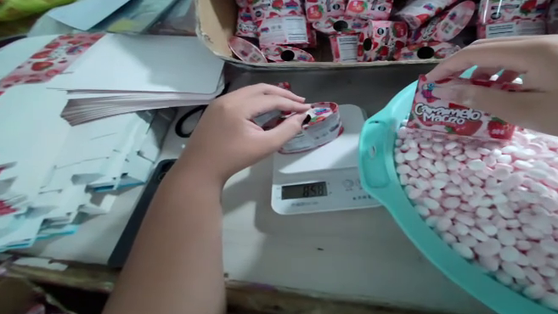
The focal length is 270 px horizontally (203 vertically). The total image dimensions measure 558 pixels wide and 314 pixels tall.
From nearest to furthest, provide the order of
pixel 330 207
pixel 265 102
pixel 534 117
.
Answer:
pixel 534 117, pixel 265 102, pixel 330 207

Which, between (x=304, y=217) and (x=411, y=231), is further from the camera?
(x=304, y=217)

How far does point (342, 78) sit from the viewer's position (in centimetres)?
43.3

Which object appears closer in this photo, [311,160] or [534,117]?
[534,117]

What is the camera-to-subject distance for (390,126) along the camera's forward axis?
0.790 feet

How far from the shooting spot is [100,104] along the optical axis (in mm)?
411

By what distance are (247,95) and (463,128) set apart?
19.4 cm

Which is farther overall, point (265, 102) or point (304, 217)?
point (304, 217)

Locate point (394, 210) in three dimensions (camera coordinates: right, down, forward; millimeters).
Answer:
(87, 52, 201)

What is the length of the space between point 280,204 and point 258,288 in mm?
100

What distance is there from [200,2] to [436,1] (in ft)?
1.10

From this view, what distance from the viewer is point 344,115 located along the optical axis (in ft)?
1.14

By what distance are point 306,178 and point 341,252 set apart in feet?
0.35

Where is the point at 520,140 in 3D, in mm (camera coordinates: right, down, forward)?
(215, -16, 207)

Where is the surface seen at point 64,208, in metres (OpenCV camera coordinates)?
(-0.238, 0.071, 0.376)

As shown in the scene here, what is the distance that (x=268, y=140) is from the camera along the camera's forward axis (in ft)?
0.80

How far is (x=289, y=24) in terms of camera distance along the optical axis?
0.40 metres

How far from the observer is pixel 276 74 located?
0.48m

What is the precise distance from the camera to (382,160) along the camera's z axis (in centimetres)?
22.4

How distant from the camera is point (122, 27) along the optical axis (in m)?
0.49

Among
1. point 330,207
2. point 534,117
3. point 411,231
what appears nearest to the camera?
point 534,117

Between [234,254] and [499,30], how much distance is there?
1.633ft

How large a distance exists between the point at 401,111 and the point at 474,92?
0.313ft
